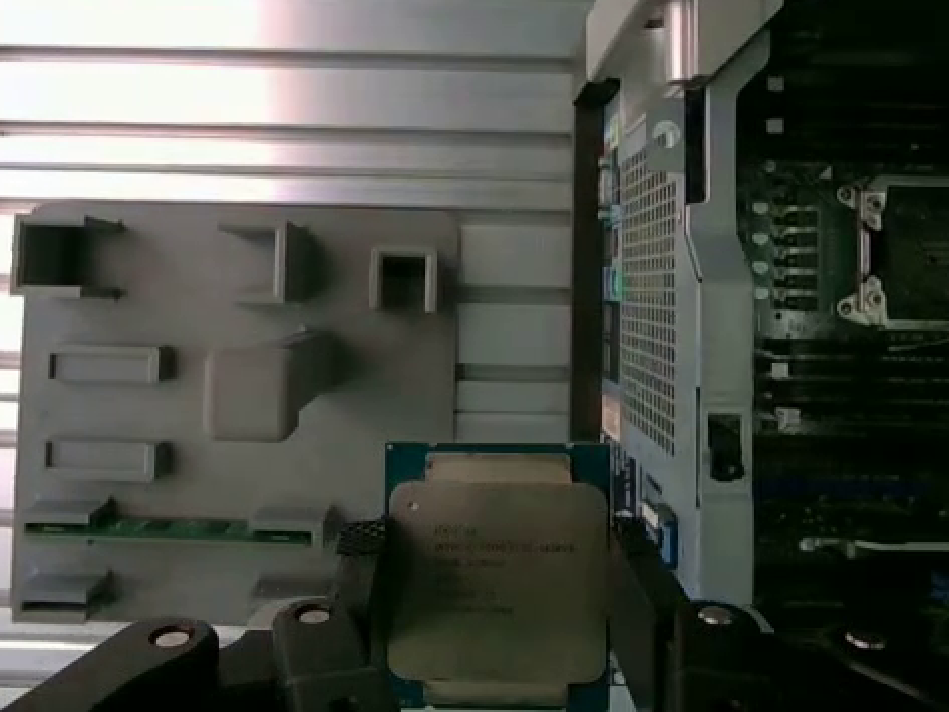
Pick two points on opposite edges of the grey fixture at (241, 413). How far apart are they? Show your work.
Real size ~ 21.8 cm
Endpoints: (21, 409), (455, 417)
Apparent size = sqrt((455 - 21)**2 + (417 - 409)**2) = 434 px
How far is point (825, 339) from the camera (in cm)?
38.3
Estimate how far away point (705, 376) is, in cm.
23.5
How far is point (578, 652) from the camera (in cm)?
15.1
